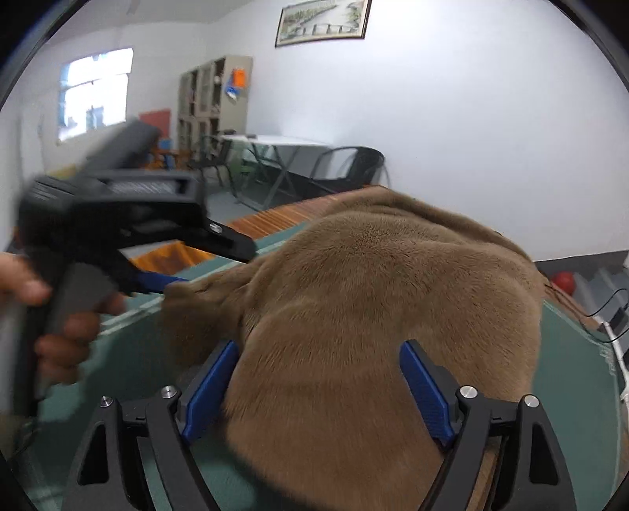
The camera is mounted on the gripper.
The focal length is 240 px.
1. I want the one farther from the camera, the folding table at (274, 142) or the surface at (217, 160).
The surface at (217, 160)
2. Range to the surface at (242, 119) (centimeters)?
257.2 cm
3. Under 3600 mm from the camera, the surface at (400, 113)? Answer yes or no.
Yes
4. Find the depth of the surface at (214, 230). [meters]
0.109 m
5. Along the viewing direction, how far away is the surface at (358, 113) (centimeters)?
177.6 cm
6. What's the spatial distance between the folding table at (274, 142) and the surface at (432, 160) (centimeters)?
128.6 cm
